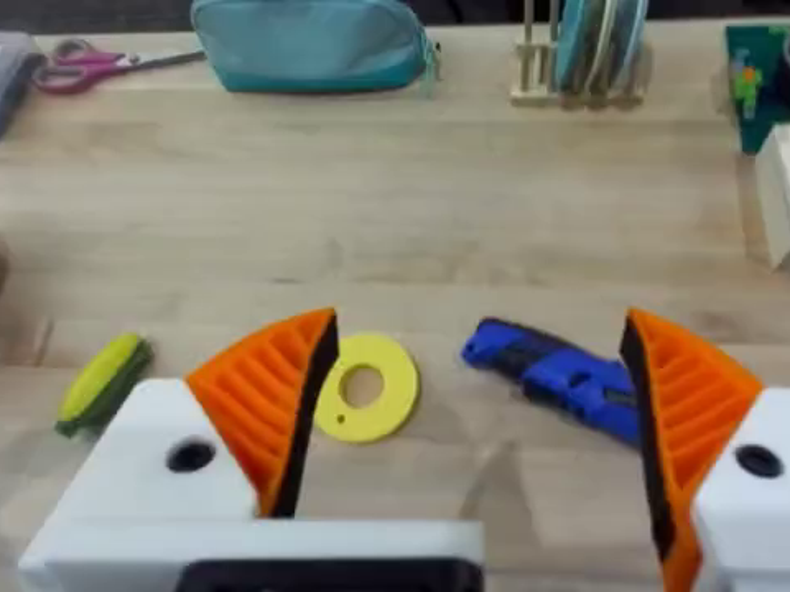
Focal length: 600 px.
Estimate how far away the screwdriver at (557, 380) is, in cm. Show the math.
Physical span ≈ 5.2 cm
Edges: (546, 405), (575, 344)
Apparent span = √((575 − 546)² + (405 − 344)²) = 68 px
Depth = focal length × physical span / apparent span = 600 × 5.2 / 68 = 45.9 cm
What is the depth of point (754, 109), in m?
0.556
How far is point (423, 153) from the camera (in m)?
0.595
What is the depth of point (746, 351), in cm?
48.0
